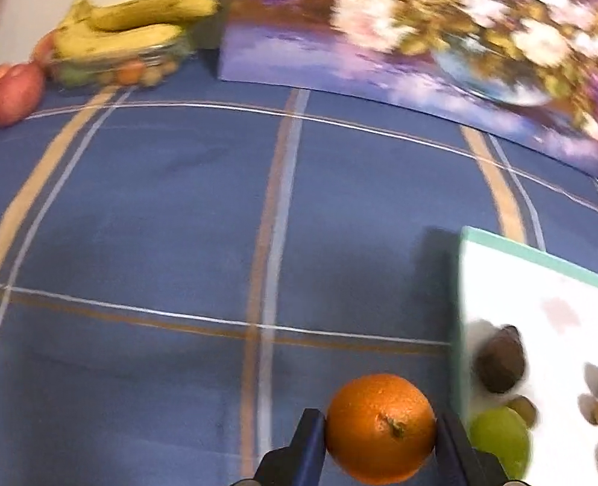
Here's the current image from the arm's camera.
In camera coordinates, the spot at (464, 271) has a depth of twenty-three centimetres.
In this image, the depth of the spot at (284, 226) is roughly twenty-seven centimetres.
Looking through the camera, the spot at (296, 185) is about twenty-nine centimetres away.
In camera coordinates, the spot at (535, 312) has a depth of twenty-five centimetres.
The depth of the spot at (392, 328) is twenty-three centimetres.
